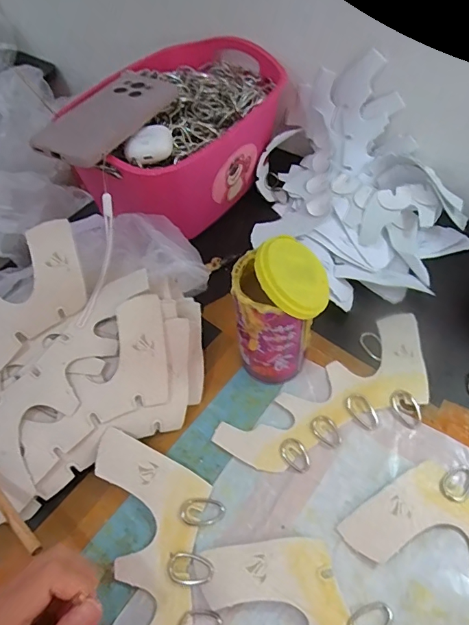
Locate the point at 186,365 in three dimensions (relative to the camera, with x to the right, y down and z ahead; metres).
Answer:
(-0.043, 0.048, 0.392)

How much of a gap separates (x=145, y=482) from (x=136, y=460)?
0.019 m

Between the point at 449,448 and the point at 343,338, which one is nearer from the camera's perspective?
the point at 449,448

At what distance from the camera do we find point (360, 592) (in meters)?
0.308

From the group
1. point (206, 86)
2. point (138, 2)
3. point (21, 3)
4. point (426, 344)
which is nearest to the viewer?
point (426, 344)

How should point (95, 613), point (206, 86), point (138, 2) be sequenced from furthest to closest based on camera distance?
point (138, 2) > point (206, 86) > point (95, 613)

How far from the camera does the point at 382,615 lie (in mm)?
300

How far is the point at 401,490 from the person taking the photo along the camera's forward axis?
33.9 centimetres

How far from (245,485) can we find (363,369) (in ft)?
0.508

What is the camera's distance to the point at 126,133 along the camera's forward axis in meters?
0.431

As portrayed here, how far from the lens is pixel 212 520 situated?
0.346 meters

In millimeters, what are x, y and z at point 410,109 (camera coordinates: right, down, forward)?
(199, -229, 490)

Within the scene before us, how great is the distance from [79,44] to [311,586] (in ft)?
4.020

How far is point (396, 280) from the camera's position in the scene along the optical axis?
0.454 m

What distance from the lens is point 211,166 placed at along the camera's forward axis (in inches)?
18.48

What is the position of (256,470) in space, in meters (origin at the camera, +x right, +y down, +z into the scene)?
(0.018, 0.133, 0.366)

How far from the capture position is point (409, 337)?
0.425m

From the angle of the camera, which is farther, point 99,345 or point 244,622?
point 99,345

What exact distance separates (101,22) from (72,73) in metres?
0.143

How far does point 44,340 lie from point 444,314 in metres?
0.392

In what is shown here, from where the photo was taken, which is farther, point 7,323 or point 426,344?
point 426,344

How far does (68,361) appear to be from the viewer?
0.381 meters

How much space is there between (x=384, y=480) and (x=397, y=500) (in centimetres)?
2.0
